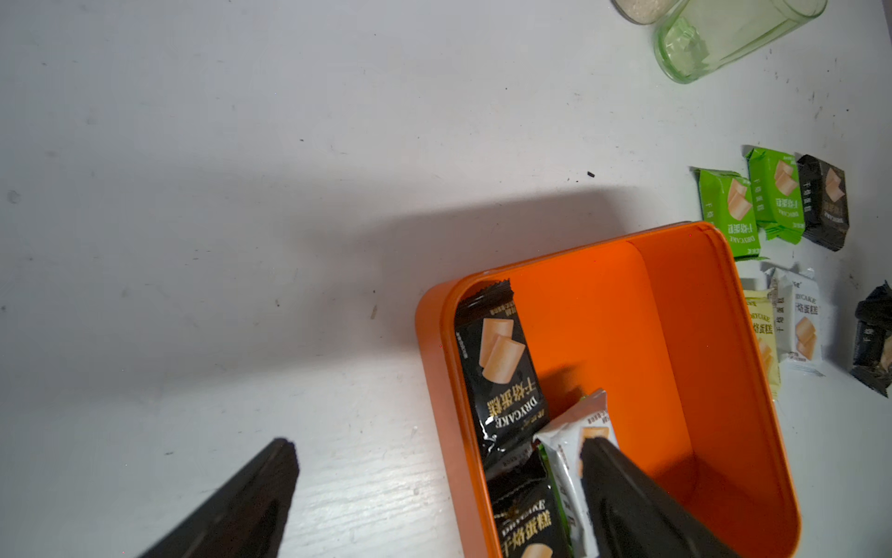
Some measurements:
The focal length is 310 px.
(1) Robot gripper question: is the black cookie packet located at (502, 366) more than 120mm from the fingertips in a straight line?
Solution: No.
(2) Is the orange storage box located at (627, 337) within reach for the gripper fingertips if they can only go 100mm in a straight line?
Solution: No.
